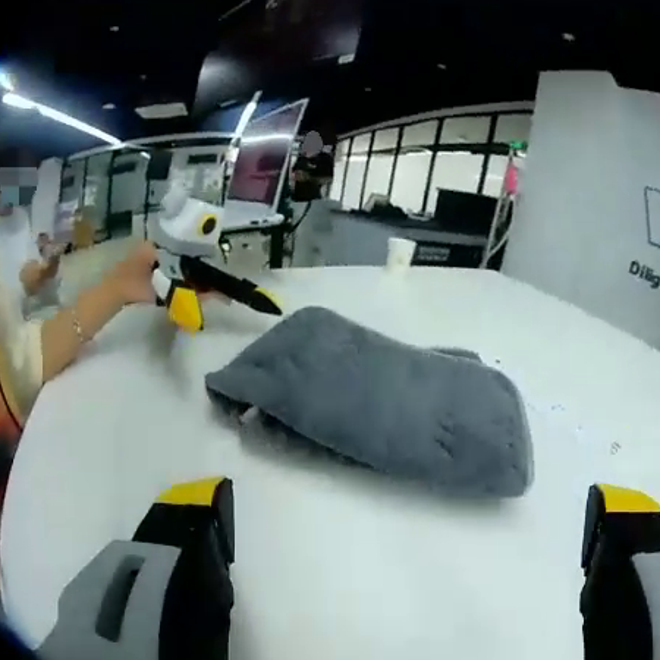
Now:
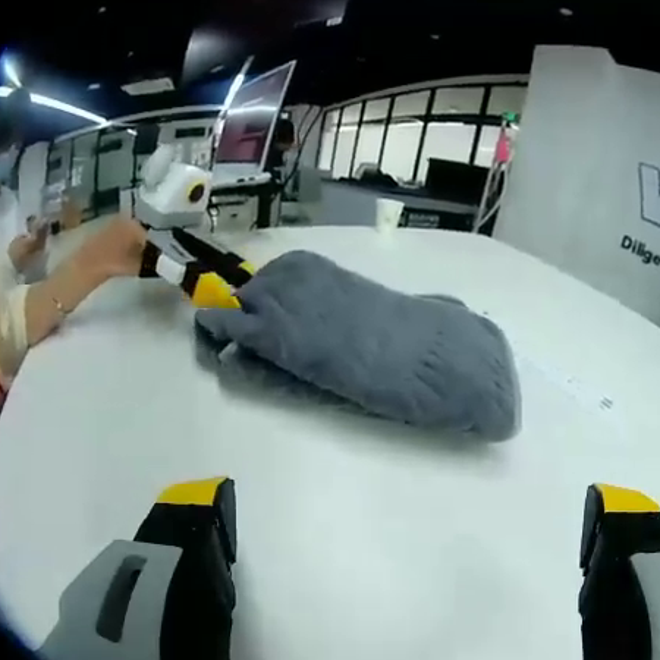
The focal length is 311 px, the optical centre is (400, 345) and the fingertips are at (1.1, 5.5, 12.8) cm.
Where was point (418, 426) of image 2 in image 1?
[434, 489]
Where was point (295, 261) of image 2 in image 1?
[308, 320]
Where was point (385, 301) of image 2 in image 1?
[398, 358]
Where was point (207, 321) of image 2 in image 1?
[223, 385]
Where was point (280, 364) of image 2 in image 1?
[299, 429]
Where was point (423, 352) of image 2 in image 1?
[436, 412]
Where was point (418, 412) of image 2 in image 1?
[433, 475]
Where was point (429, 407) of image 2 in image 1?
[443, 469]
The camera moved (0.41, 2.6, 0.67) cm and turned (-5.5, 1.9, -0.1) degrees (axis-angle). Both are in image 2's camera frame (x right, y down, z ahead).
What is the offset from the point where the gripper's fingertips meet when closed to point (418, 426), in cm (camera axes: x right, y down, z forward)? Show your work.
Same point in image 1: (434, 489)
Lens distortion: too large to triangulate
Depth ≈ 21.1 cm
Right of the camera ≈ 1.3 cm
Down from the camera ≈ 5.7 cm
From the fingertips = (right, down, depth) - fingertips = (1.3, 5.7, 21.1) - (1.1, 5.5, 12.8) = (0.2, 0.2, 8.3) cm
Would the fingertips close on that exact spot? no
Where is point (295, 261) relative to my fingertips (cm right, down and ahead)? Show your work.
Same point in image 1: (308, 320)
Lens distortion: too large to triangulate
Depth ≈ 27.6 cm
Right of the camera ≈ -9.9 cm
Down from the camera ≈ -7.9 cm
From the fingertips = (right, down, depth) - fingertips = (-9.9, -7.9, 27.6) - (1.1, 5.5, 12.8) = (-11.0, -13.4, 14.8) cm
Would the fingertips close on that exact spot? no
